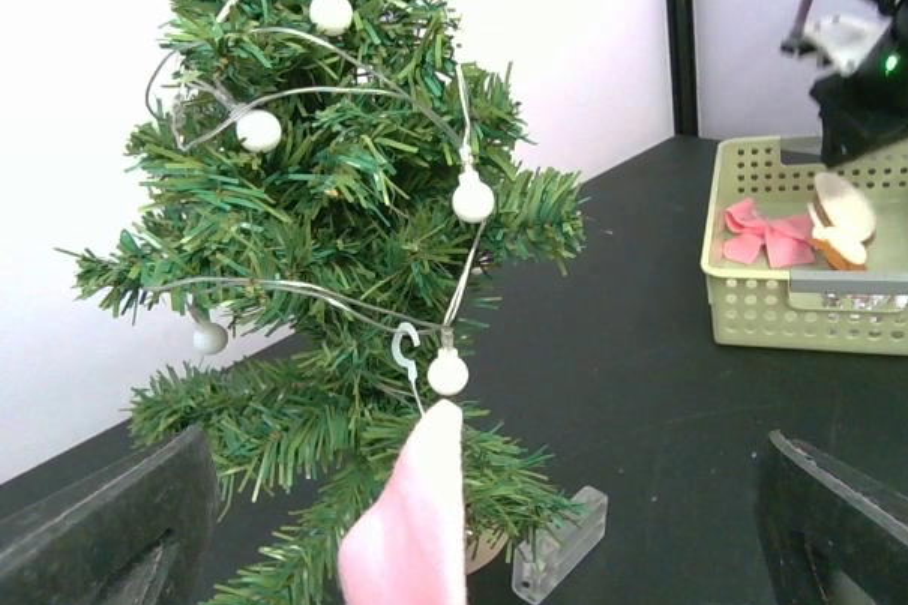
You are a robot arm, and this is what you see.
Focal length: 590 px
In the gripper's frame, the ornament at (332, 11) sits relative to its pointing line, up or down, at 2.5 inches up.
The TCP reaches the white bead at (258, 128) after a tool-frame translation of 3.2 inches to the left, 1.0 inches up and 5.3 inches forward.
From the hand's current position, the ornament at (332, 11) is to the left.
